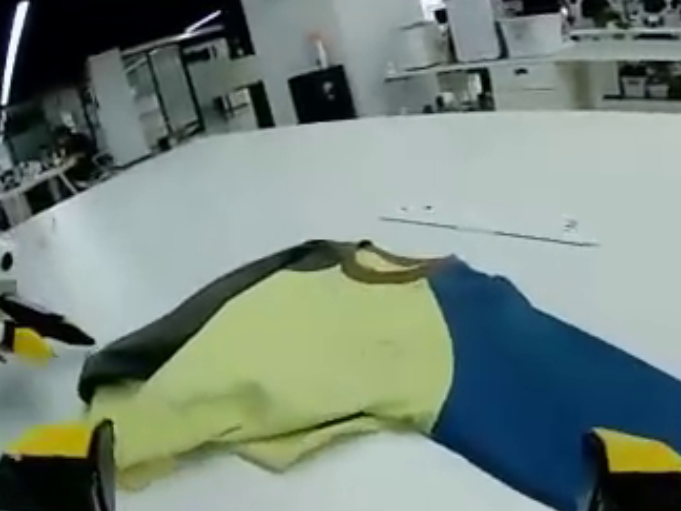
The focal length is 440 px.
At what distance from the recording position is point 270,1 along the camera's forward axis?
2926 mm

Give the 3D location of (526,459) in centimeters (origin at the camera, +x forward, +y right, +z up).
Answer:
(22.4, 10.8, -12.1)

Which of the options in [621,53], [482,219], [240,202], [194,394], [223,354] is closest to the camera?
[194,394]

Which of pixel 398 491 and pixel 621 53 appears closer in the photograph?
pixel 398 491

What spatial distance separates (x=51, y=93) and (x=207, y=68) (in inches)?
88.44

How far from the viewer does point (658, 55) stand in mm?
1677

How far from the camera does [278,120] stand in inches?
135.67

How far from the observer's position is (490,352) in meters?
0.314

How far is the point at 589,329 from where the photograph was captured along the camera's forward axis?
30.6 centimetres

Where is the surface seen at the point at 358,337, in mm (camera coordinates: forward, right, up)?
(373, 15, -70)

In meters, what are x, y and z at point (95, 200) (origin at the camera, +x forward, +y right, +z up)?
(1.349, -0.839, 0.176)

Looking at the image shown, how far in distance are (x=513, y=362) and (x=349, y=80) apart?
110.35 inches

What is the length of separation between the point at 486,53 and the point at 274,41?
166.5cm

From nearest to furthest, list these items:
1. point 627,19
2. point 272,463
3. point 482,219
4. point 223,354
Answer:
point 272,463 → point 223,354 → point 482,219 → point 627,19

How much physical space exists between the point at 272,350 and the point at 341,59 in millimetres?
2772

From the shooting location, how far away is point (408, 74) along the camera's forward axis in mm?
2611

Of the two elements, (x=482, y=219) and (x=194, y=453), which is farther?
(x=482, y=219)

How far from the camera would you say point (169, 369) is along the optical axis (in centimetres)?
34.7

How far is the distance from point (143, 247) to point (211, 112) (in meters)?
5.351

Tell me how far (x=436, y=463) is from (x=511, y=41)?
7.957 feet

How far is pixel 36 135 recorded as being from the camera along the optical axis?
4.735m

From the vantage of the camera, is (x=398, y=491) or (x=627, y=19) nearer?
(x=398, y=491)

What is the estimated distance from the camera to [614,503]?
0.065m
